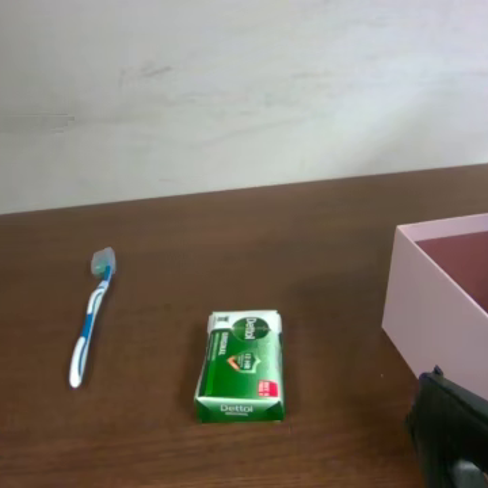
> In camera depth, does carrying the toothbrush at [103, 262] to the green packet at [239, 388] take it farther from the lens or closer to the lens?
closer
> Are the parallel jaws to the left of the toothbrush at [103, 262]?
no
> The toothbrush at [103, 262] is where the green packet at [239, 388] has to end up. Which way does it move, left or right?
left
